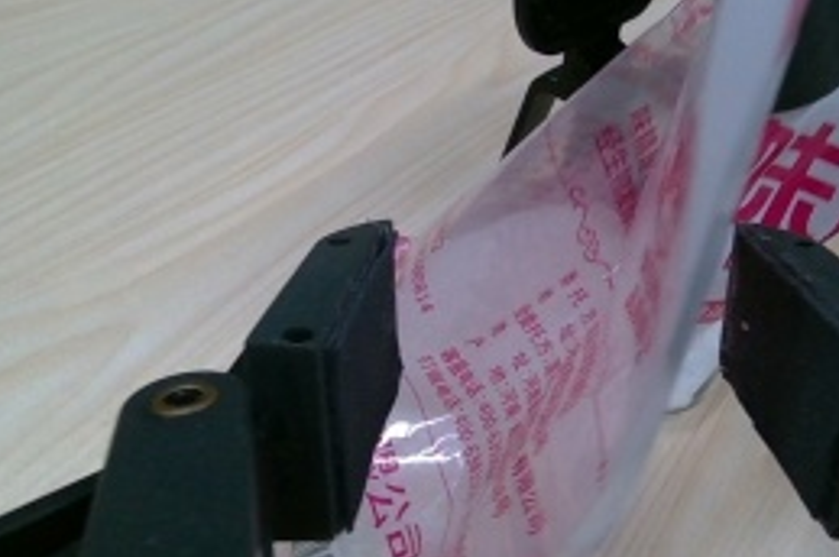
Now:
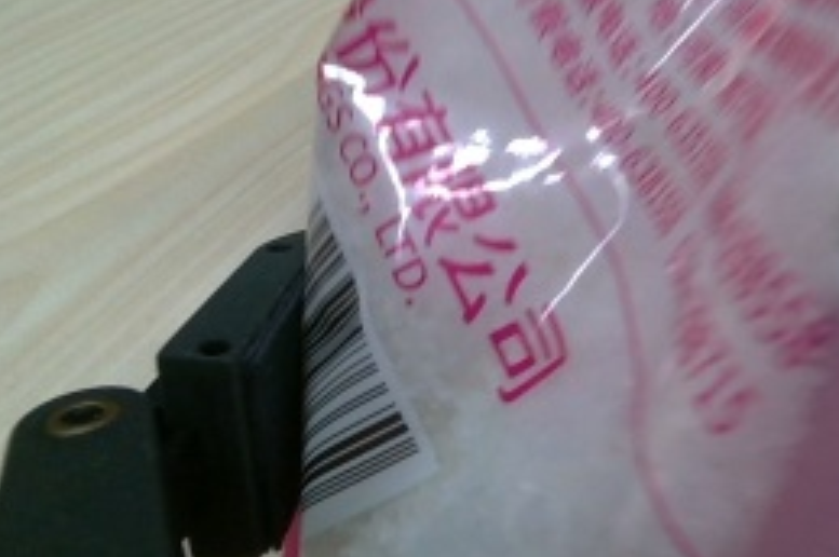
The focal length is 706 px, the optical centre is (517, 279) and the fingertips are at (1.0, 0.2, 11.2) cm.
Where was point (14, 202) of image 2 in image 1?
[112, 258]
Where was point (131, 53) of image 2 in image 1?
[214, 126]
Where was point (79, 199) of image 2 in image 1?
[166, 257]
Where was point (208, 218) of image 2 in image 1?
[275, 279]
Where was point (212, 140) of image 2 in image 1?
[281, 209]
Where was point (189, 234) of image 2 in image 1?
[258, 294]
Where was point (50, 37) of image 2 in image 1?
[147, 109]
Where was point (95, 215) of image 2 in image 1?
[179, 272]
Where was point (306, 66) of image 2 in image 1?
[368, 144]
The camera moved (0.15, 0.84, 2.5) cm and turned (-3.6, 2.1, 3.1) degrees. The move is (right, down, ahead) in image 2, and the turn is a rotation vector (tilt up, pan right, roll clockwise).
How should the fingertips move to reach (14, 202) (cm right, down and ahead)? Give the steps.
Same point in image 1: (112, 258)
Lens distortion: small
Corrected for the turn = (112, 258) rotated by (3.6, -2.1, -3.1) degrees = (74, 236)
Disparity in x = 74 - 14 = 60 px
Pixels from centre = 74 - 517 = -443 px
Depth = (focal length · move right - pixels from centre · move ahead) / disparity = (706 · 0.15 - (-443) · 2.5) / 60 = (105.9 - (-1107.5)) / 60 = 1213.4 / 60 = 20.2 cm
Right of the camera = (x - centre x) · depth / focal length = (14 - 517) · 20.2 / 706 = -14.4 cm
Down from the camera = (y - centre y) · depth / focal length = (202 - 279) · 20.2 / 706 = -2.2 cm
From the fingertips = (right, down, depth) - fingertips = (-14.4, -2.2, 20.2) - (1.0, 0.2, 11.2) = (-15.4, -2.4, 9.0) cm
Between the fingers? no
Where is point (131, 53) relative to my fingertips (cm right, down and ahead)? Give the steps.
Same point in image 1: (214, 126)
Lens distortion: small
Corrected for the turn = (214, 126) rotated by (3.6, -2.1, -3.1) degrees = (169, 94)
Disparity in y = 94 - 53 = 41 px
Pixels from centre = 94 - 279 = -185 px
Depth = (focal length · move down - pixels from centre · move ahead) / disparity = (706 · 0.84 - (-185) · 2.5) / 41 = (593.04 - (-462.5)) / 41 = 1055.54 / 41 = 25.7 cm
Right of the camera ≈ -14.2 cm
Down from the camera ≈ -8.3 cm
From the fingertips = (right, down, depth) - fingertips = (-14.2, -8.3, 25.7) - (1.0, 0.2, 11.2) = (-15.2, -8.5, 14.5) cm
Between the fingers? no
